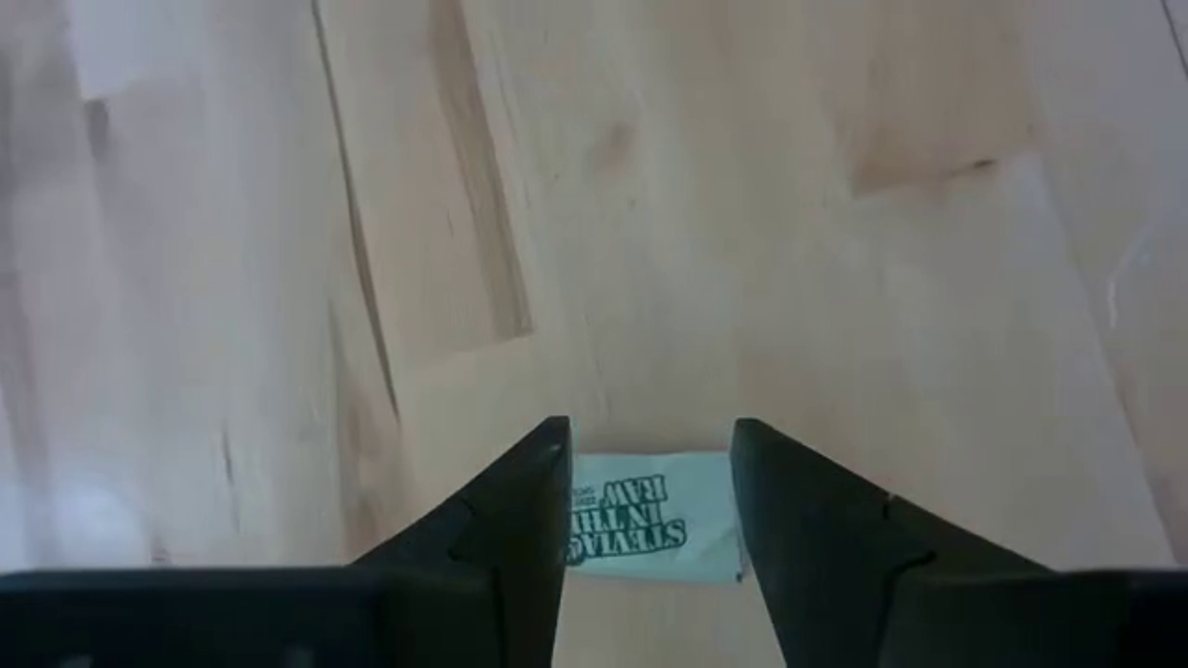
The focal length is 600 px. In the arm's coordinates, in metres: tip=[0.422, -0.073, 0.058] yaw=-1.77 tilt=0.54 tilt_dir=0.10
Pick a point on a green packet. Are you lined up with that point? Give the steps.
Green packet: pixel (654, 518)
Going straight down, the gripper lands at: (671, 444)
Gap right in the picture ~ -0.005 m
Gap up in the picture ~ -0.017 m
Picture right, in the arm's axes = (cos(yaw), sin(yaw)) = (cos(-1.77), sin(-1.77)) = (-0.198, -0.980)
Picture up, in the arm's axes = (-sin(yaw), cos(yaw)) = (0.980, -0.198)
Move = gap right * picture right + gap up * picture up = -0.005 * (-0.198, -0.980) + (-0.017) * (0.980, -0.198) = (-0.016, 0.008) m
Goal = tip + move = (0.422, -0.073) + (-0.016, 0.008) = (0.406, -0.065) m
Length of the move = sqrt((-0.016)**2 + 0.008**2) = 0.018 m
Lined up (within 0.02 m)? 0.018 < 0.02, so yes
